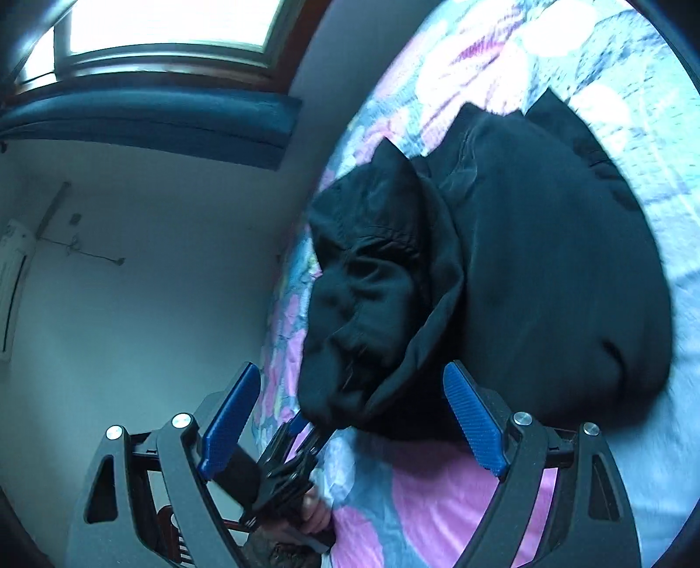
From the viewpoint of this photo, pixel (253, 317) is 1.222 metres away.
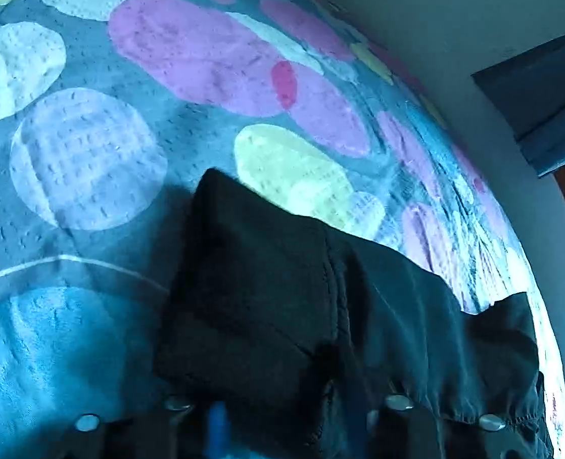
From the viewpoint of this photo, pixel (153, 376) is 0.091 metres away.
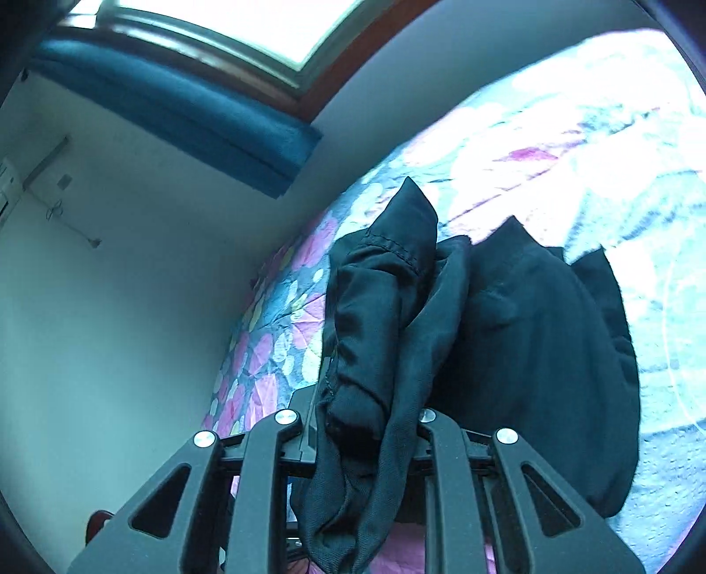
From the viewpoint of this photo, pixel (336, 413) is 0.077 metres away.
